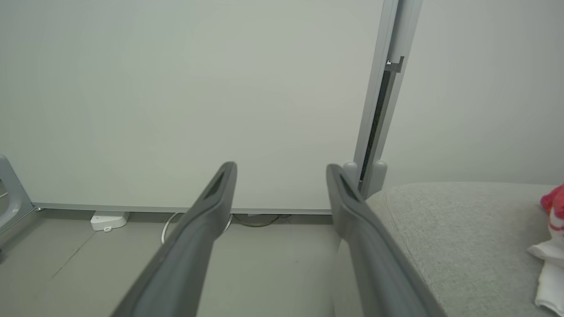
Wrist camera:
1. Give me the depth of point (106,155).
about 58.1 cm
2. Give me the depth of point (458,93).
about 51.8 cm
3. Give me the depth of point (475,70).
about 49.3 cm
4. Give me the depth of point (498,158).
about 60.2 cm
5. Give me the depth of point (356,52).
about 47.4 cm
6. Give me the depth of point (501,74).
about 49.5 cm
